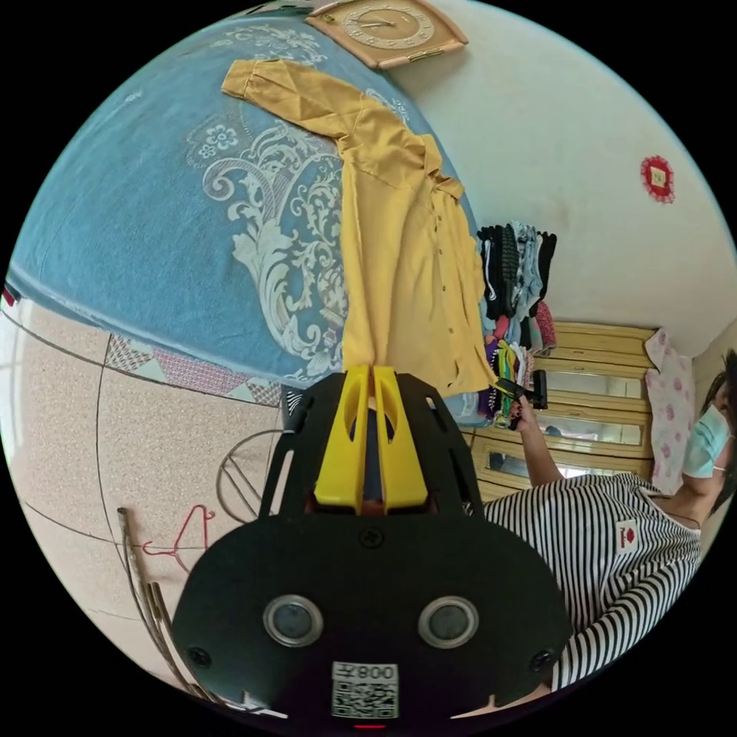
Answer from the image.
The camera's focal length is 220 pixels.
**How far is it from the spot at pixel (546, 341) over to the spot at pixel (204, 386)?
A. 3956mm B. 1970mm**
B

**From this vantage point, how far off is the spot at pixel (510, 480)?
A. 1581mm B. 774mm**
A

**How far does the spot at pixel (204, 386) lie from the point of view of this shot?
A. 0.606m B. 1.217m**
A

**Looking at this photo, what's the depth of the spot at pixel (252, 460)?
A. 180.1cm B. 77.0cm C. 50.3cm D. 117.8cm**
B

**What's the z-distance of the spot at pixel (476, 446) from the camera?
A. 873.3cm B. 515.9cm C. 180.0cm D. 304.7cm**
C

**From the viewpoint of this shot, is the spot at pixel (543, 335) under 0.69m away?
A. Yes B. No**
B

